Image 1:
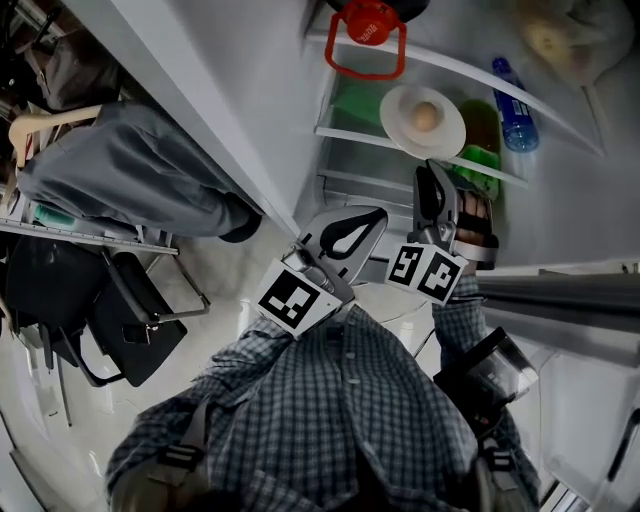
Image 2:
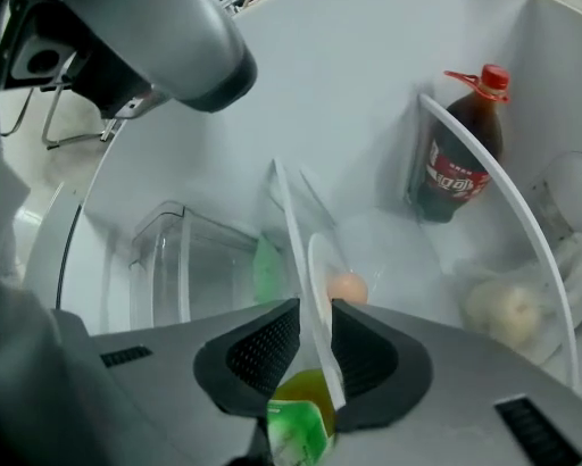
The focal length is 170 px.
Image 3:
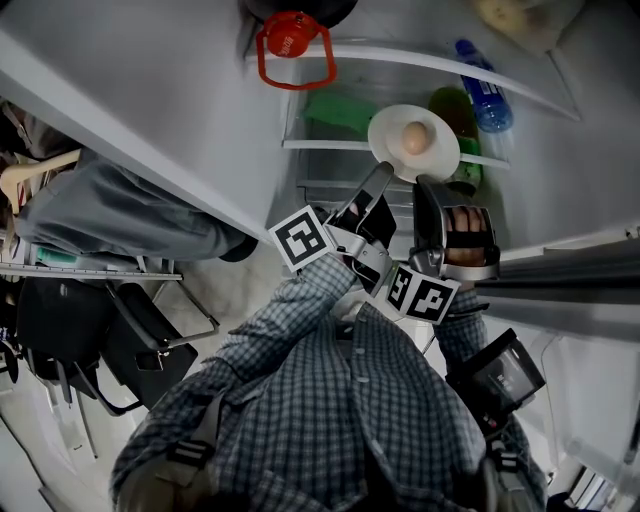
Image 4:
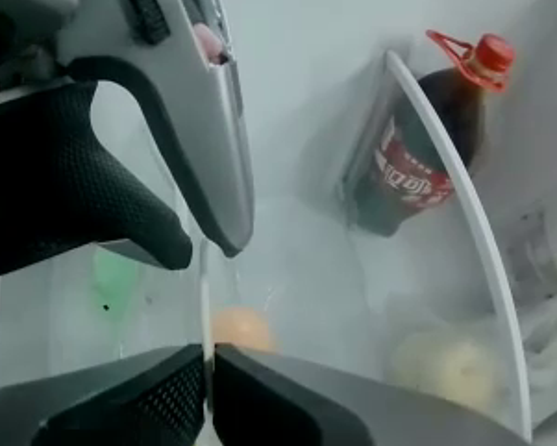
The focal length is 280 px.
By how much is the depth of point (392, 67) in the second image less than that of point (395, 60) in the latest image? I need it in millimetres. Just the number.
116
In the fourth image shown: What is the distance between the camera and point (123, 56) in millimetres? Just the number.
75
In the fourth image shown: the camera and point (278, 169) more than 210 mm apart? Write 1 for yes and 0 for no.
1
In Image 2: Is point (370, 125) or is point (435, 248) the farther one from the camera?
point (435, 248)
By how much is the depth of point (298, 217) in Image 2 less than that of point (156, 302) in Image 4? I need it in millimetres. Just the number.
73
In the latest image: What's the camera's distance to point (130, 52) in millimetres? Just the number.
75
